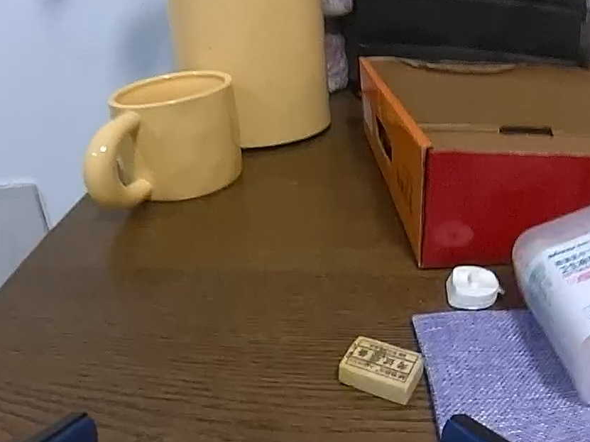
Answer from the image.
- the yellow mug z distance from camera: 354 millimetres
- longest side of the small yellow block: 34 millimetres
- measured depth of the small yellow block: 213 millimetres
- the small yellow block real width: 23 millimetres
